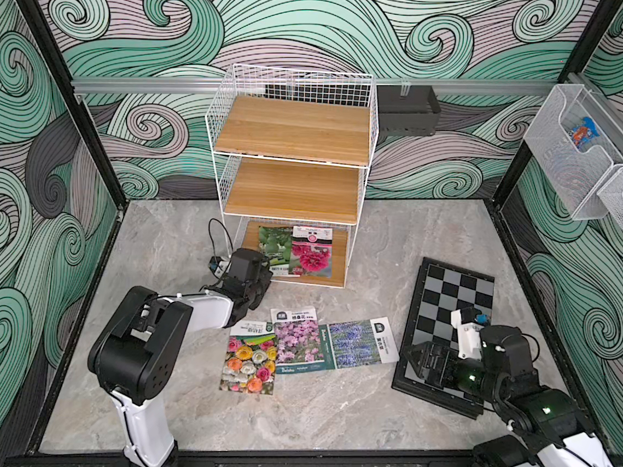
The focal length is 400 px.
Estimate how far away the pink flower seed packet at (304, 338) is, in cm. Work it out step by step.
Opposite edges: (275, 341), (332, 336)
Physical span ≈ 13.5 cm
Apparent span = √((332 - 275)² + (341 - 336)²) = 57 px
Depth = focal length × physical span / apparent span = 400 × 13.5 / 57 = 94.7 cm
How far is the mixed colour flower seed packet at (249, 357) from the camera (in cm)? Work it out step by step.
Opposite edges: (223, 356), (275, 358)
Physical span ≈ 11.8 cm
Apparent span = √((275 - 223)² + (358 - 356)²) = 52 px
Depth = focal length × physical span / apparent span = 400 × 11.8 / 52 = 90.8 cm
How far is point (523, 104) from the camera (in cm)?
103.0
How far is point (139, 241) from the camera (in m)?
1.138
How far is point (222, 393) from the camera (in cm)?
86.2
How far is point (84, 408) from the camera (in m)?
0.846
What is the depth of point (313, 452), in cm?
79.9
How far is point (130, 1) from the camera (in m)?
0.841
